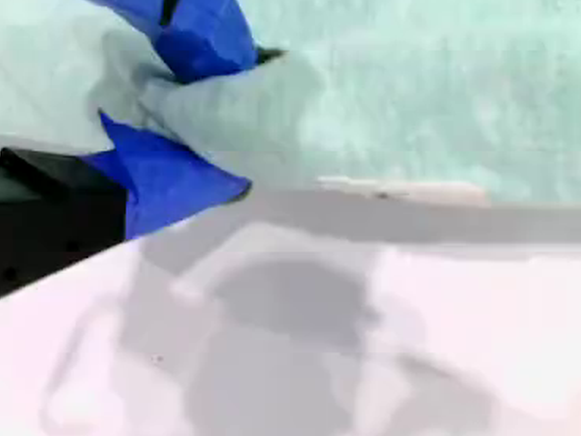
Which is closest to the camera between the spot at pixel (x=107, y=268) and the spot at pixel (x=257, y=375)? spot at pixel (x=257, y=375)
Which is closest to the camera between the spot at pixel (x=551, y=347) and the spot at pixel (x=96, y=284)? spot at pixel (x=551, y=347)
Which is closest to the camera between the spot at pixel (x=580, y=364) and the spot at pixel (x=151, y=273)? spot at pixel (x=580, y=364)
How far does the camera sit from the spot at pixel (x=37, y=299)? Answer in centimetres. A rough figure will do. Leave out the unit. 16
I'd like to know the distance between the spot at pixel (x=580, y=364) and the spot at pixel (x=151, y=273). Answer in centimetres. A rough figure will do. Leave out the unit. 9
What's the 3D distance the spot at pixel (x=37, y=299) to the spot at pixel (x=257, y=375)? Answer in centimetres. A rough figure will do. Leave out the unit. 6
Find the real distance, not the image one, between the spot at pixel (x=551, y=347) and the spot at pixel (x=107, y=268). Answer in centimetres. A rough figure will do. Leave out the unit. 10
